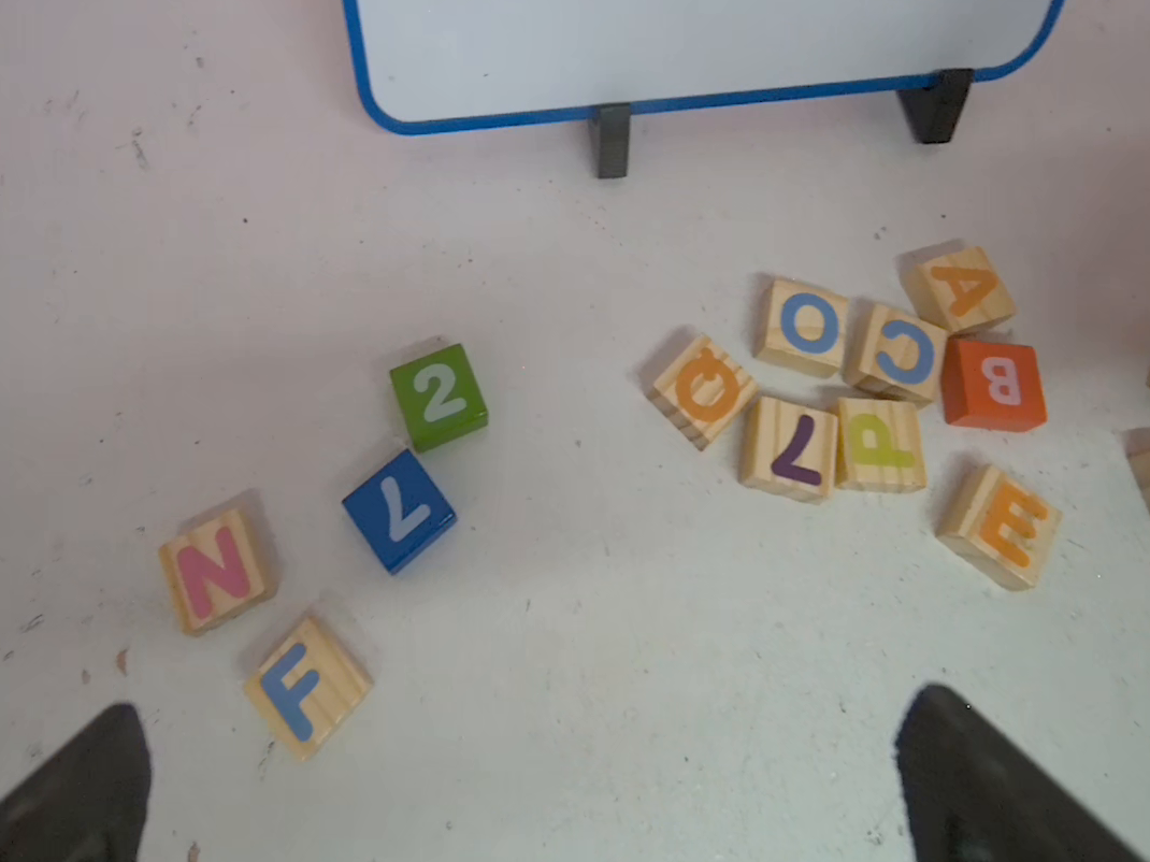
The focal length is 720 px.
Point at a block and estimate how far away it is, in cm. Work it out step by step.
Position in the image: (308, 687)
Opposite edges: (269, 655), (342, 720)
Apparent span = sqrt((342 - 269)^2 + (720 - 655)^2) = 98 px
True span ≈ 3.0 cm
Depth = focal length * true span / apparent span = 720 * 3.0 / 98 = 22.0 cm
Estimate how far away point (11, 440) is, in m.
0.27
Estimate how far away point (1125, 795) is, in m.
0.24
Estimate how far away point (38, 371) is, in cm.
28.1
